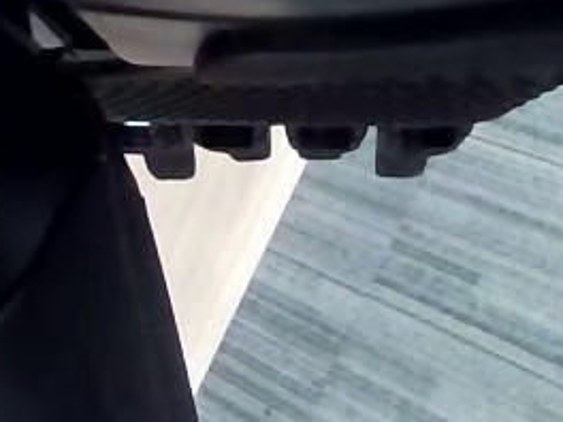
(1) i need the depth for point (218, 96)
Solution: roughly 8.1 centimetres
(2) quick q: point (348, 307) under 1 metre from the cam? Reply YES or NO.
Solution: YES
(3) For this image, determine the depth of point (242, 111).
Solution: roughly 8.7 centimetres
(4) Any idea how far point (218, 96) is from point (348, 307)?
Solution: roughly 59.0 centimetres
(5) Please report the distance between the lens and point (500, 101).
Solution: roughly 8.2 centimetres
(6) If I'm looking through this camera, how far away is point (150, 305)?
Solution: roughly 7.4 centimetres
